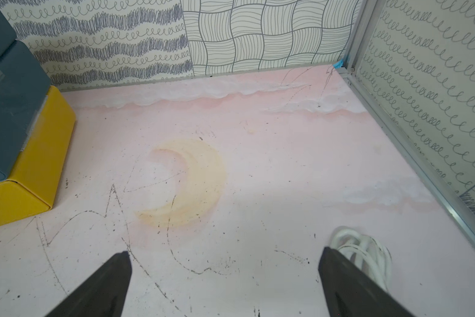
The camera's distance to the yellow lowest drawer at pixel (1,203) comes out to 25.7 centimeters.
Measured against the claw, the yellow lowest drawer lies left.
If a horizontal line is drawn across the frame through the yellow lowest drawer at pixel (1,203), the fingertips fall below it.
